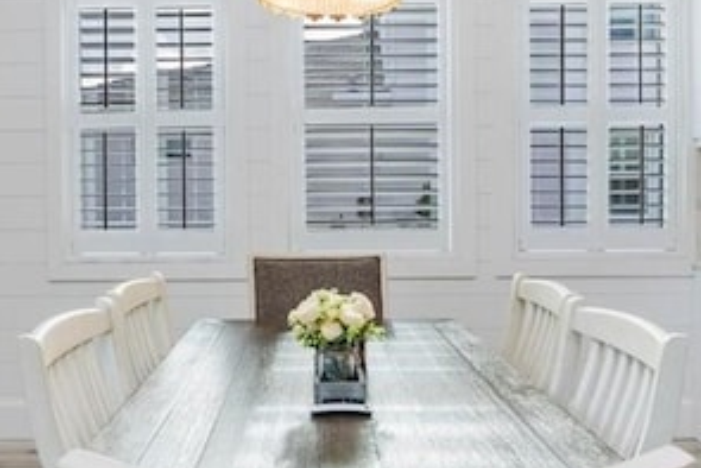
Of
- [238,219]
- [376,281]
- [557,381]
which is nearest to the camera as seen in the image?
[557,381]

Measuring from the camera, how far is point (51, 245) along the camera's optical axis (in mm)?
4406

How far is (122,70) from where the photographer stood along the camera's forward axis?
4454 millimetres

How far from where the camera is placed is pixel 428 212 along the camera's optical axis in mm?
4519

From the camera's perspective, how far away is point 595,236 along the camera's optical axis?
455 cm

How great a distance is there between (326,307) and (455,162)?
2.61m

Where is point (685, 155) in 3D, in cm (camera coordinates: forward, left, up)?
(450, -162, 38)

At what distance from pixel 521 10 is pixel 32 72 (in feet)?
7.94

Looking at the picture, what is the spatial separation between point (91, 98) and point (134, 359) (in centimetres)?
225

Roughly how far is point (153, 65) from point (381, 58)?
113cm

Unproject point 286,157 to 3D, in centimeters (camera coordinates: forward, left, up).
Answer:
(442, 32, 37)

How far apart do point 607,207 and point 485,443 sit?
3.08 meters

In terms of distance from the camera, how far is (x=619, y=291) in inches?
178

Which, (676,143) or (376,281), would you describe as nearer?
(376,281)

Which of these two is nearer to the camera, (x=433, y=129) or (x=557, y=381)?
(x=557, y=381)

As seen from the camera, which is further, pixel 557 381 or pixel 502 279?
pixel 502 279

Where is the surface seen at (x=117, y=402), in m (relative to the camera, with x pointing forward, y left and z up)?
(2.25, 0.58, -0.42)

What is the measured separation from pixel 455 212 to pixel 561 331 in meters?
2.09

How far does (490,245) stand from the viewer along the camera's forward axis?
4477 millimetres

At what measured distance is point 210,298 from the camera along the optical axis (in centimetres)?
443

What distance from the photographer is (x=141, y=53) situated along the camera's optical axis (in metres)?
4.44

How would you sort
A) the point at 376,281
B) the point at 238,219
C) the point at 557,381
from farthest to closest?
the point at 238,219, the point at 376,281, the point at 557,381

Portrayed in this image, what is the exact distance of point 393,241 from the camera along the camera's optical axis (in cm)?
451
